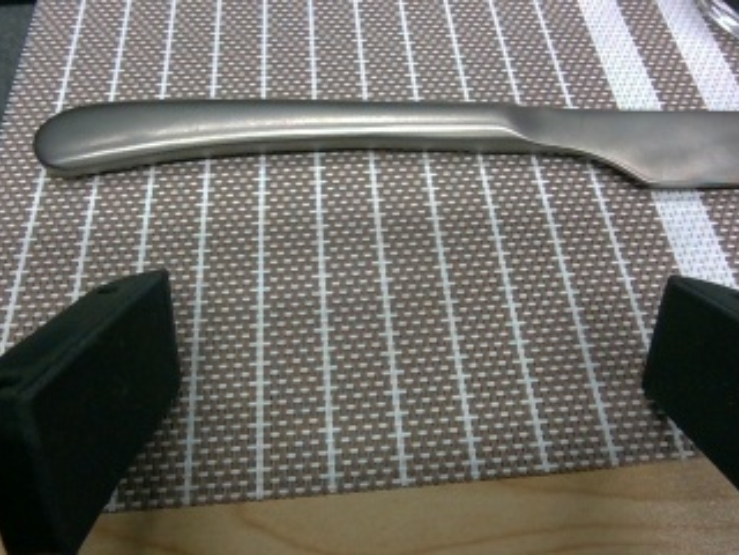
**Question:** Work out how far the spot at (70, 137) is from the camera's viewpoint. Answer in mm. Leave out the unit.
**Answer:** 108

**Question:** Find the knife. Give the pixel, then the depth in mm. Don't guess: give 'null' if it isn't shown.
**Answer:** (430, 132), 113 millimeters

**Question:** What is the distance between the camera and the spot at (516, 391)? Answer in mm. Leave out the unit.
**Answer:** 94

